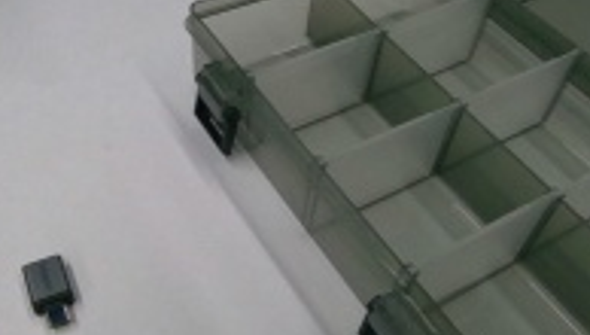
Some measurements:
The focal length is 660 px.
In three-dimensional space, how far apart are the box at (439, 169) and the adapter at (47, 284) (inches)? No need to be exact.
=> Around 6 in
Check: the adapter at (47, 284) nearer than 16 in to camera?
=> Yep
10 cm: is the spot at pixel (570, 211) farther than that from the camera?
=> Yep
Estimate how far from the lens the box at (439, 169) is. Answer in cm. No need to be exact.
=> Around 27 cm
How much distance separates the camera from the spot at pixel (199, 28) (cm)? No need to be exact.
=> Around 27 cm
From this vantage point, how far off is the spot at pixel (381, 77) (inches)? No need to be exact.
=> Around 11 in
